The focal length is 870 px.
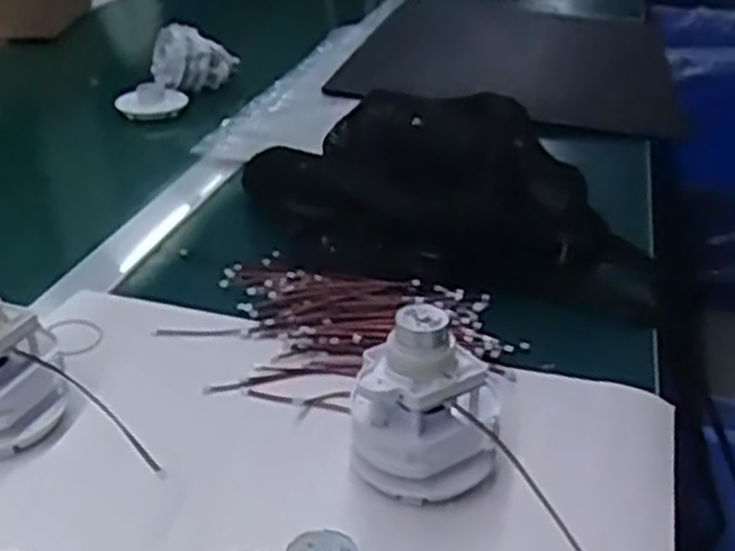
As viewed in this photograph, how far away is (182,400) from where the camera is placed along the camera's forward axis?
47.6 cm

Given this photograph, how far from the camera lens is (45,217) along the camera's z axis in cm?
147.7

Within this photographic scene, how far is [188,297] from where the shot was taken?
0.58 m

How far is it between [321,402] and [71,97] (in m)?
0.93

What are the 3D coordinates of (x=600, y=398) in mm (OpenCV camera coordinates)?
(130, 69, 483)

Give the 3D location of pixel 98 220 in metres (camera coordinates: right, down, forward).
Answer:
(-0.452, -0.092, 1.479)

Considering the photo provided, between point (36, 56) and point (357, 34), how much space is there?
430 mm

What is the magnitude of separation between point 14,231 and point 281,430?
121.9cm

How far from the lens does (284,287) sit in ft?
1.82

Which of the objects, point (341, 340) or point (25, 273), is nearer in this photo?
point (341, 340)

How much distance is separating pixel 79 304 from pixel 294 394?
163 millimetres

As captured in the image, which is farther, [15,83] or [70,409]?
[15,83]

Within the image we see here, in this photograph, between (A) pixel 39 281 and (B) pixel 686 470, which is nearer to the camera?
(B) pixel 686 470

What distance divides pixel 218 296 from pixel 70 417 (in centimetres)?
14.2

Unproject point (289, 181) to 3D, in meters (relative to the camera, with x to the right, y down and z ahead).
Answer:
(-0.057, -0.069, 0.644)

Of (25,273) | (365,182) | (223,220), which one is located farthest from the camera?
(25,273)

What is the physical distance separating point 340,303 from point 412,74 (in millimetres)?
609

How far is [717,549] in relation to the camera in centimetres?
74.5

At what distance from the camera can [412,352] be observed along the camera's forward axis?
1.254ft

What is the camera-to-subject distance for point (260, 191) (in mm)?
677

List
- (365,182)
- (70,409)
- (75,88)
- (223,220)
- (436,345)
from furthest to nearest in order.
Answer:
(75,88)
(223,220)
(365,182)
(70,409)
(436,345)

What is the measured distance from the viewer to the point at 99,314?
1.770ft

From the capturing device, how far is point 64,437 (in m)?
0.45
